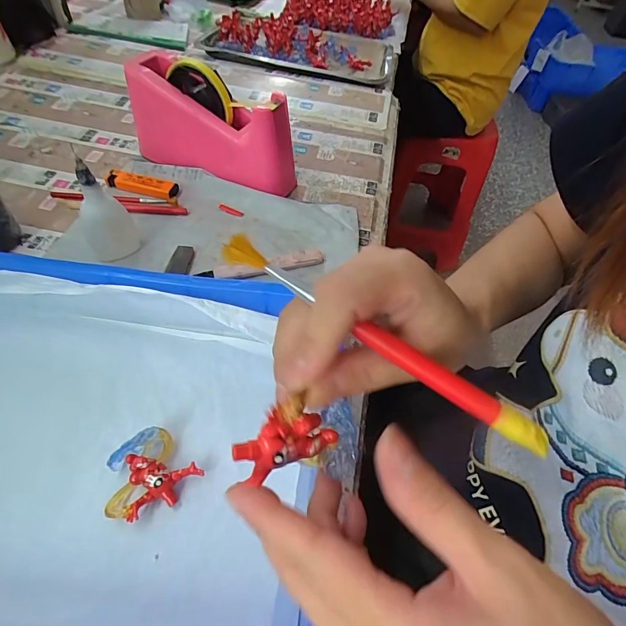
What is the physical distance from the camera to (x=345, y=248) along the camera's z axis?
41.9 centimetres

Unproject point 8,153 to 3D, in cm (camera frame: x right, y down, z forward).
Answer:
(-36.7, -19.2, 46.3)

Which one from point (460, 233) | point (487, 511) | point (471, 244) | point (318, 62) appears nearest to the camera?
point (487, 511)

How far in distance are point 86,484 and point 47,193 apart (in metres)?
0.334

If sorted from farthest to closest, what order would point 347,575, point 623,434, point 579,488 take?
point 579,488 → point 623,434 → point 347,575

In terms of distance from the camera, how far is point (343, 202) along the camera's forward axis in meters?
0.470

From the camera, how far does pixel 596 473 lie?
202 millimetres

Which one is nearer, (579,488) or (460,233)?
(579,488)

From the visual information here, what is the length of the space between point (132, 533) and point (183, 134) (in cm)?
39.2

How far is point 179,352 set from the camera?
0.326 meters

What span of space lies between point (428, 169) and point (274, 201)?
132.1 cm

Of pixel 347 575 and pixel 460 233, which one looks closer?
pixel 347 575

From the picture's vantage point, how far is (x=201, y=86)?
409 millimetres

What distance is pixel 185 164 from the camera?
462 millimetres

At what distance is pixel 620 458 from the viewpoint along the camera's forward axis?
0.187 metres

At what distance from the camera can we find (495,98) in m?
1.053

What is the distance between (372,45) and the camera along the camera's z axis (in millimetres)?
794

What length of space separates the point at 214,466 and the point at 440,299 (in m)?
0.201

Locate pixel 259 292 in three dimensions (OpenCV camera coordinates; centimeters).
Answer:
(-4.2, -1.6, 29.8)

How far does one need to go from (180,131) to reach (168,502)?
38.0cm

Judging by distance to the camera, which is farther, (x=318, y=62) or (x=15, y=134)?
(x=318, y=62)

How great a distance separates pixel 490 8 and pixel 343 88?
0.524 meters

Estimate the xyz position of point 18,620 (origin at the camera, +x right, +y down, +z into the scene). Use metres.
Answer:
(-0.162, 0.169, 0.211)
